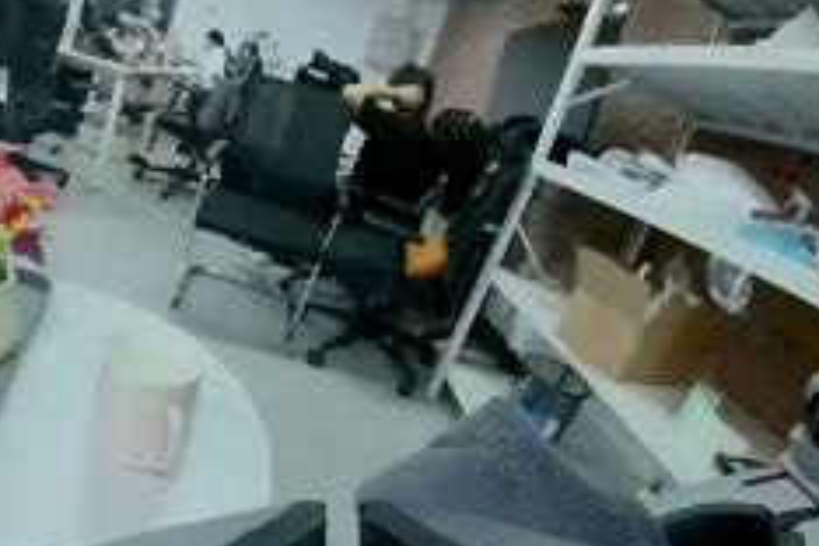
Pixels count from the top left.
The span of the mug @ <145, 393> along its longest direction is 104 millimeters.
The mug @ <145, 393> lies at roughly 356 millimeters from the camera.
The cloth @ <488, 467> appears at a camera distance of 134 millimeters.
